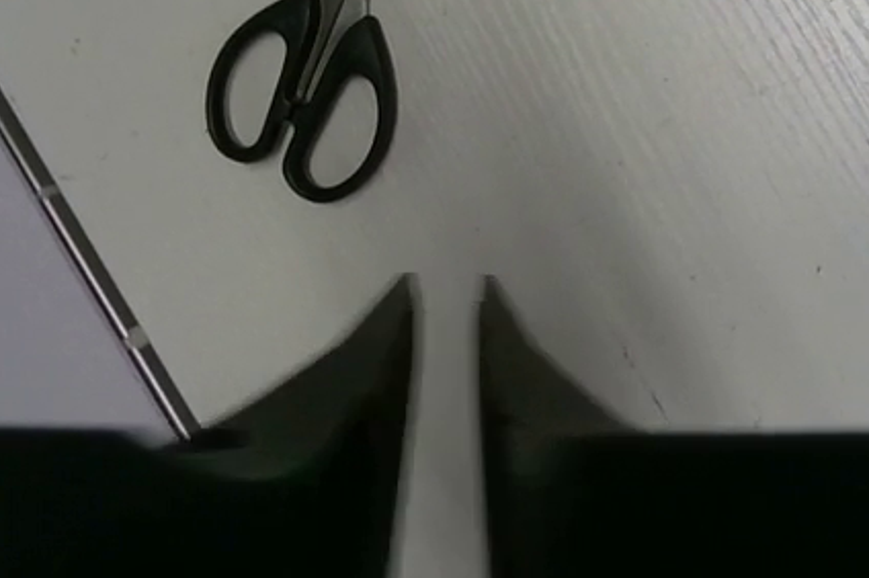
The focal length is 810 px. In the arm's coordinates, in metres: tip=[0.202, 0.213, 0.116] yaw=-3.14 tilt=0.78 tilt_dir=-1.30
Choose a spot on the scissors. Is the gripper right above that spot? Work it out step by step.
Scissors: at (326, 27)
Spot straight below the gripper: (546, 210)
Error right in the picture ≈ -0.070 m
Error up in the picture ≈ 0.055 m
Picture right, in the arm's axes = (cos(yaw), sin(yaw)) = (cos(-3.14), sin(-3.14)) = (-1.000, -0.002)
Picture up, in the arm's axes = (-sin(yaw), cos(yaw)) = (0.002, -1.000)
Move = error right × picture right + error up × picture up = -0.070 × (-1.000, -0.002) + 0.055 × (0.002, -1.000) = (0.070, -0.055) m
Goal = tip + move = (0.202, 0.213) + (0.070, -0.055) = (0.272, 0.158) m
Distance to move = √(0.070² + (-0.055)²) = 0.089 m
Lined up (within 0.02 m)? 0.089 ≥ 0.02, so no
